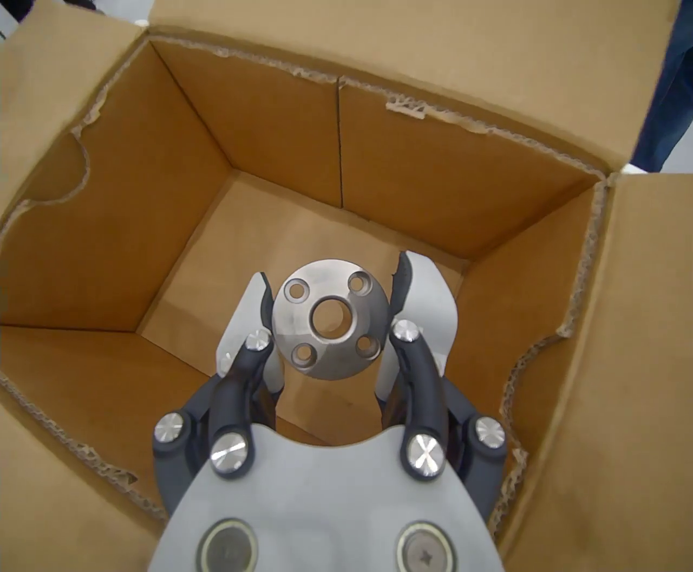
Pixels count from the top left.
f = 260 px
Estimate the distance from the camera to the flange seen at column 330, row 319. 24.2 centimeters
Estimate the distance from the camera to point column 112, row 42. 15.9 centimeters
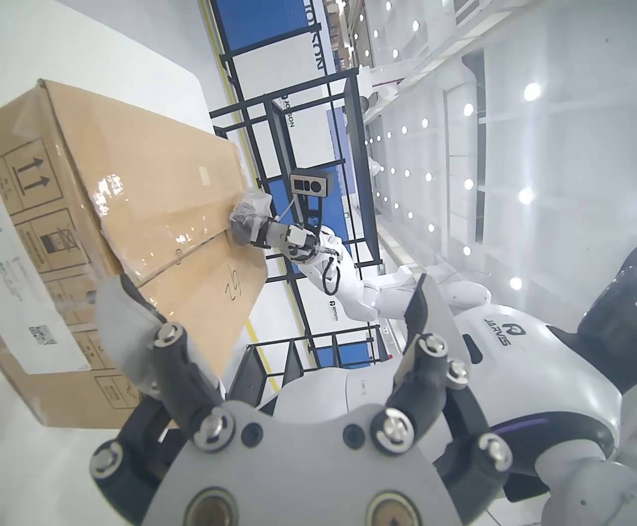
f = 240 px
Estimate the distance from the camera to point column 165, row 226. 21.8 centimeters
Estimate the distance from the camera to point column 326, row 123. 273.5 centimeters
